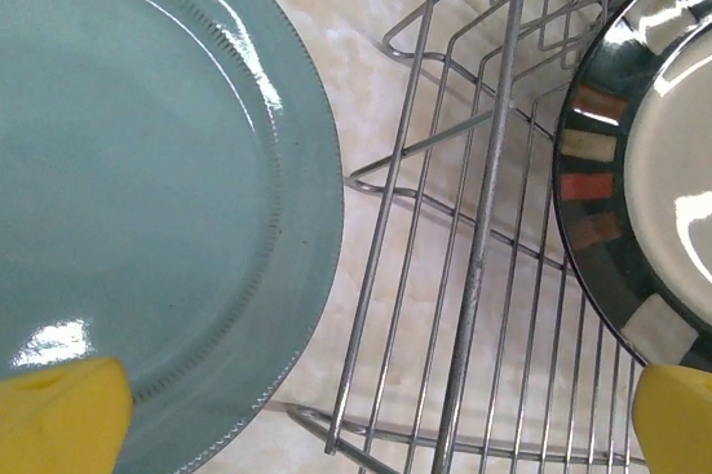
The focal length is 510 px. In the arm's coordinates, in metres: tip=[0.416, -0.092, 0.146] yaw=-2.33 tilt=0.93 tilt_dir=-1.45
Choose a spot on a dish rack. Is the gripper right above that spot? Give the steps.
Dish rack: pixel (486, 212)
Spot straight below the gripper: (167, 346)
Offset right in the image ~ 0.054 m
Offset up in the image ~ 0.042 m
Image right, in the arm's axes = (cos(yaw), sin(yaw)) = (cos(-2.33), sin(-2.33)) = (-0.688, -0.725)
Image up, in the arm's axes = (-sin(yaw), cos(yaw)) = (0.725, -0.688)
Move = offset right * image right + offset up * image up = 0.054 * (-0.688, -0.725) + 0.042 * (0.725, -0.688) = (-0.007, -0.068) m
Goal = tip + move = (0.416, -0.092) + (-0.007, -0.068) = (0.409, -0.160) m
Length of the move = sqrt((-0.007)**2 + (-0.068)**2) = 0.068 m
Lined up (within 0.02 m)? 0.068 >= 0.02, so no
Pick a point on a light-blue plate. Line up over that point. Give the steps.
Light-blue plate: pixel (129, 185)
Spot straight below the gripper: (167, 346)
Offset right in the image ~ -0.018 m
Offset up in the image ~ 0.058 m
Image right, in the arm's axes = (cos(yaw), sin(yaw)) = (cos(-2.33), sin(-2.33)) = (-0.688, -0.725)
Image up, in the arm's axes = (-sin(yaw), cos(yaw)) = (0.725, -0.688)
Move = offset right * image right + offset up * image up = -0.018 * (-0.688, -0.725) + 0.058 * (0.725, -0.688) = (0.054, -0.027) m
Goal = tip + move = (0.416, -0.092) + (0.054, -0.027) = (0.470, -0.119) m
Length of the move = sqrt(0.054**2 + (-0.027)**2) = 0.060 m
Lined up to begin with (within 0.02 m)? 0.060 >= 0.02, so no
